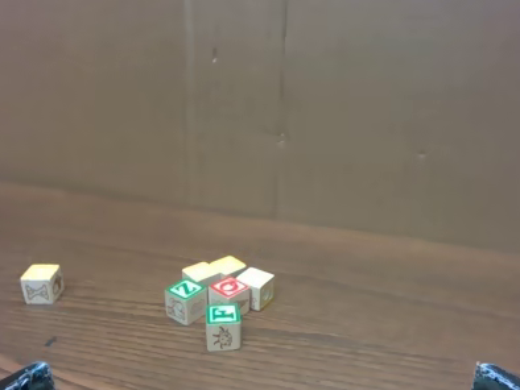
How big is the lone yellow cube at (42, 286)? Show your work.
Real size ≈ 4.3 cm
Endpoints: (42, 264), (42, 305)
Apparent size = 305 - 264 = 41 px
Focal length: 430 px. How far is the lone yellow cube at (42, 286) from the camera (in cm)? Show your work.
Distance = focal length · real size / apparent size = 430 · 4.3 / 41 = 45.1 cm
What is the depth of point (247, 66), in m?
0.58
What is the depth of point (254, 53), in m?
0.57
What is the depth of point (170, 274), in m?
0.50
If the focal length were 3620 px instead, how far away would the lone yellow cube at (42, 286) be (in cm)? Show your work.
Distance = focal length · real size / apparent size = 3620 · 4.3 / 41 = 379.7 cm
